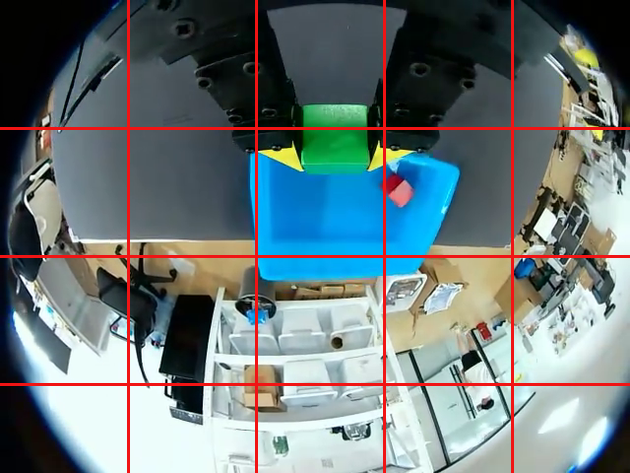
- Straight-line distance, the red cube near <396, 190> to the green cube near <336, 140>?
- Approximately 0.175 meters
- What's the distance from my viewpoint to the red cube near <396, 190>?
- Approximately 0.245 meters
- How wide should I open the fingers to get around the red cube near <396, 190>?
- Approximately 0.040 meters
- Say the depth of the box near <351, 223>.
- Approximately 0.299 meters
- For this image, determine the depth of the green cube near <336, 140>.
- Approximately 0.092 meters
